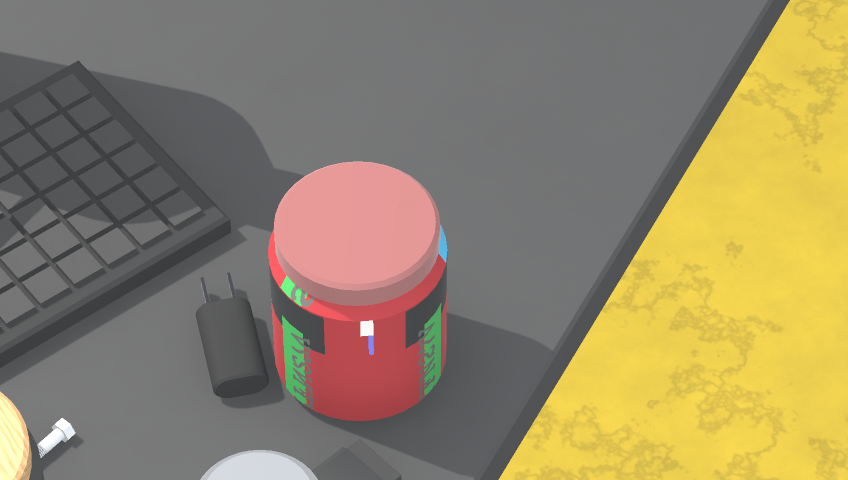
please estimate depth for the charger located at <231, 345>
Answer in metres. Roughly is fine.
around 1.4 meters
The spot at <396, 301> is how far from the camera in metres? Roughly is fine.
around 1.3 meters
What depth would a depth sensor at the camera report for the spot at <666, 89> in metres? Roughly is fine.
around 1.5 meters
